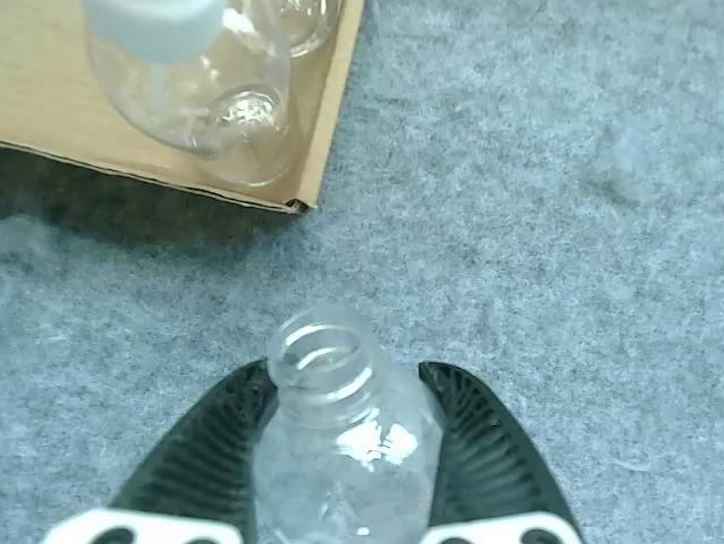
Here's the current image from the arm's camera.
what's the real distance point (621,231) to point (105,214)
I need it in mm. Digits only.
198
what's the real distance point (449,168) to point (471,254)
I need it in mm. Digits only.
34
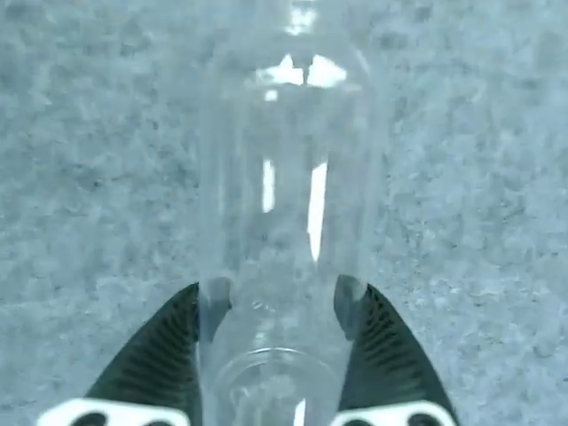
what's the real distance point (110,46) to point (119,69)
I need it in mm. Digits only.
7
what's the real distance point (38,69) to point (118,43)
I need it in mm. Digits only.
26
